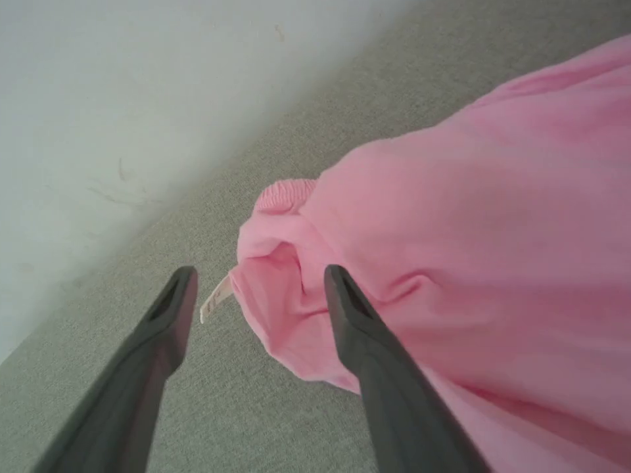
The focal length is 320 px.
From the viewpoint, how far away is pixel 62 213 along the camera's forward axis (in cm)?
33.4

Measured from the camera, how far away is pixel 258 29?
310 mm

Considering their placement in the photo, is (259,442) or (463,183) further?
(259,442)

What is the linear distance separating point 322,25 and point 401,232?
1.000 ft

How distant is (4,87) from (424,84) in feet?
1.07

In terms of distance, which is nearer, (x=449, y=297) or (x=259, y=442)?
(x=449, y=297)

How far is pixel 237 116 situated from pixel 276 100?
0.173ft

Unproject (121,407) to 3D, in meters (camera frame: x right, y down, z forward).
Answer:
(-0.038, 0.034, 0.059)

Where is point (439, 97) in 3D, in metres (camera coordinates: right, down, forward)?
(0.083, -0.094, 0.226)

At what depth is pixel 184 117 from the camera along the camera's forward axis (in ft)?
1.10

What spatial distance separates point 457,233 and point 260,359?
0.13 meters

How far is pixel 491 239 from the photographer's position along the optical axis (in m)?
0.14

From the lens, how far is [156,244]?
0.915 feet

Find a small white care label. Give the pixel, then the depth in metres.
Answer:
[214,301], 0.218 metres

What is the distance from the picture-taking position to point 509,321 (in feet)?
0.45

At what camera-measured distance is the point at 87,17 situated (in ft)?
0.72

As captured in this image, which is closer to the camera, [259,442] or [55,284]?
[259,442]

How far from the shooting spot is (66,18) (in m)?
0.21
